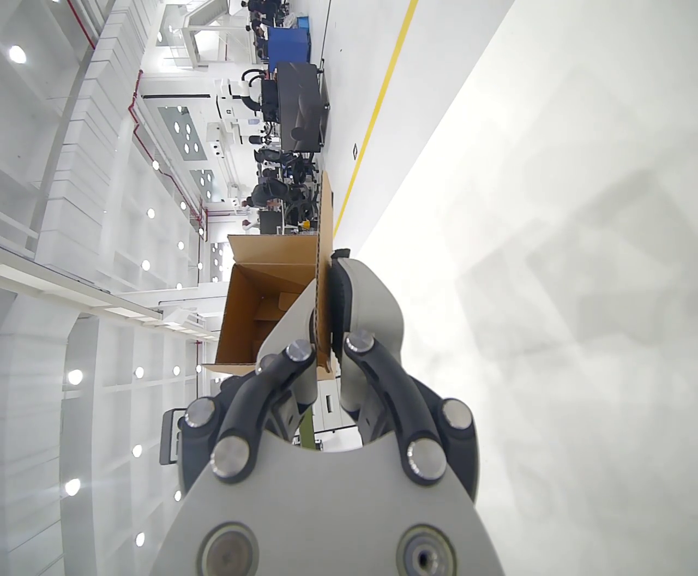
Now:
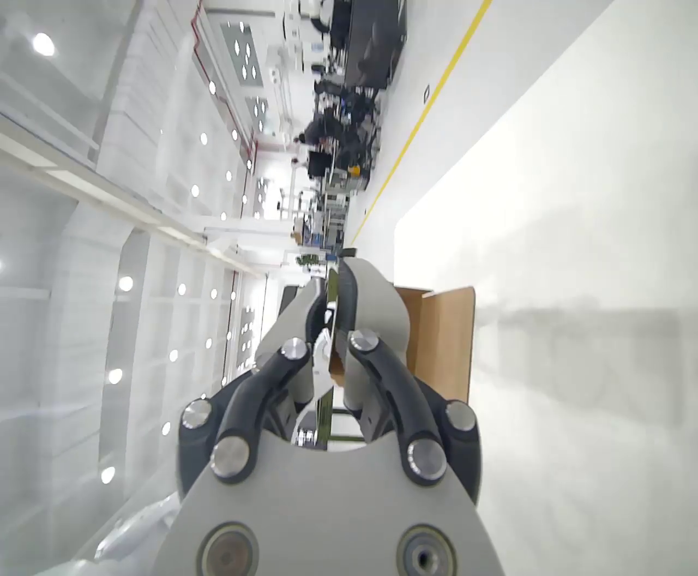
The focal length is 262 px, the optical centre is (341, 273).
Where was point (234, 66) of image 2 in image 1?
[176, 143]
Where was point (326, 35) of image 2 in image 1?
[258, 110]
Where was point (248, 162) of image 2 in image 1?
[200, 230]
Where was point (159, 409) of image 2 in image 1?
[129, 517]
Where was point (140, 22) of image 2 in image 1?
[76, 110]
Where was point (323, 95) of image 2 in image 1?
[264, 161]
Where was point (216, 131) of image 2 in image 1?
[163, 204]
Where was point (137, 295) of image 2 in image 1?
[88, 387]
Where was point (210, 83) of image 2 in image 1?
[153, 160]
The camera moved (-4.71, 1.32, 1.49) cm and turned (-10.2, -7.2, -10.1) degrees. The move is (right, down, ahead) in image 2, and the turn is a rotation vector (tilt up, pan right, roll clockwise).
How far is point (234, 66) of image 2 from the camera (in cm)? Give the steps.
Match in image 1: (176, 143)
Lens distortion: too large to triangulate
Depth by eye ≈ 523.5 cm
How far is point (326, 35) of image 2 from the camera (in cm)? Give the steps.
Match in image 1: (258, 110)
Lens distortion: too large to triangulate
Depth by eye ≈ 255.8 cm
